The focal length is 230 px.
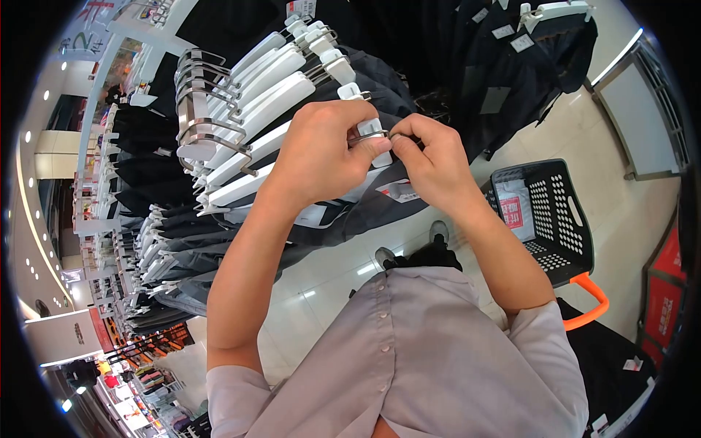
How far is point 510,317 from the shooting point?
9.78 inches

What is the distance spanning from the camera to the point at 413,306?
0.325 meters

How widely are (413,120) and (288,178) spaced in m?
0.130

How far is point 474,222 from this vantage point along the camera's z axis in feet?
0.669

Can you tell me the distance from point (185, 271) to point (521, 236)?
1585 millimetres

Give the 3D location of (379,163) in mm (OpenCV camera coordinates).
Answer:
(31, -64, 247)

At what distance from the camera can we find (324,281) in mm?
1609

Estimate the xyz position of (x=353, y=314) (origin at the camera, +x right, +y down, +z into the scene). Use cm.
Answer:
(0.2, 15.0, 33.5)

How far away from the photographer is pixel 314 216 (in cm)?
41.6

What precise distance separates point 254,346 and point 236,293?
0.379ft

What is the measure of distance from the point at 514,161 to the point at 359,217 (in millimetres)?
1241

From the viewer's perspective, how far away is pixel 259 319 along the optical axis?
250 millimetres

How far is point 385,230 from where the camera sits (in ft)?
4.592

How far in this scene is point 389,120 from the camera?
0.814 feet

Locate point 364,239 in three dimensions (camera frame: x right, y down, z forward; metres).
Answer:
(0.075, 0.120, 1.371)

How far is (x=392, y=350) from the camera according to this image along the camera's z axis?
24.8cm
